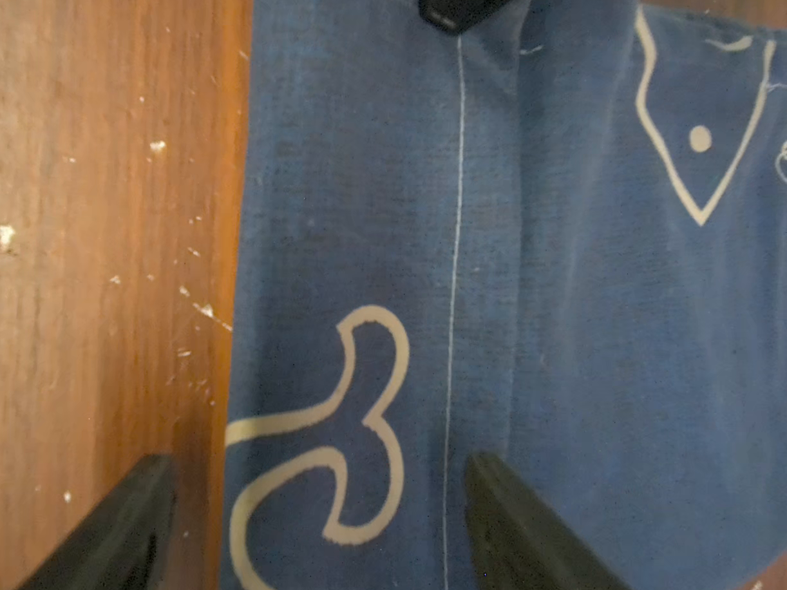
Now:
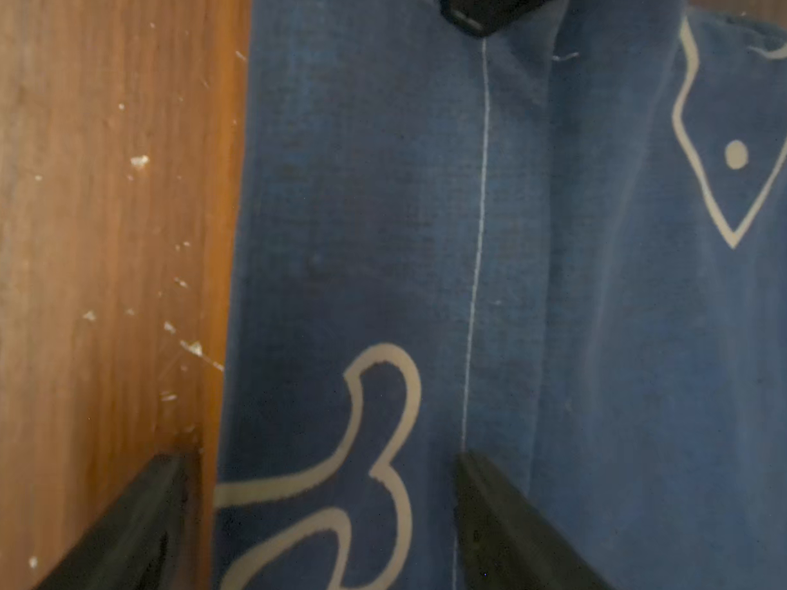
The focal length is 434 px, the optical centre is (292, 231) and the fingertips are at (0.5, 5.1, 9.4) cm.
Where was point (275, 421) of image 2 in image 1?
[277, 364]
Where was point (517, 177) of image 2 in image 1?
[491, 157]
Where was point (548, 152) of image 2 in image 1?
[518, 135]
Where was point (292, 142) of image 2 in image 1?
[288, 122]
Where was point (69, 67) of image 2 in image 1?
[97, 66]
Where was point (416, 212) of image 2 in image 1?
[400, 189]
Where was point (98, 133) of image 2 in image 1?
[123, 122]
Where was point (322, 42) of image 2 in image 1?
[312, 38]
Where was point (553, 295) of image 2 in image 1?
[525, 262]
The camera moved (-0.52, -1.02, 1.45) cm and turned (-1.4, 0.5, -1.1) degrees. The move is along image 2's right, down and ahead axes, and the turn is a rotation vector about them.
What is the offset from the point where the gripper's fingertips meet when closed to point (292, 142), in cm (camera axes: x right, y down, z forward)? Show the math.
Match in image 1: (288, 122)
Lens distortion: small, but non-square pixels can throw off triangulation
Depth by eye ≈ 10.6 cm
Right of the camera ≈ 0.0 cm
Down from the camera ≈ -2.0 cm
From the fingertips = (right, down, depth) − fingertips = (0.0, -2.0, 10.6) − (0.5, 5.1, 9.4) = (-0.5, -7.1, 1.2) cm
If I closed now, would that point be between the fingertips? no
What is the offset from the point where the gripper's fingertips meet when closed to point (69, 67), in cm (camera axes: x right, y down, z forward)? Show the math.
Match in image 1: (97, 66)
Lens distortion: small, but non-square pixels can throw off triangulation
Depth by eye ≈ 9.4 cm
Right of the camera ≈ -4.8 cm
Down from the camera ≈ -3.3 cm
From the fingertips = (right, down, depth) − fingertips = (-4.8, -3.3, 9.4) − (0.5, 5.1, 9.4) = (-5.3, -8.4, 0.0) cm
If I closed now, would that point be between the fingertips? no
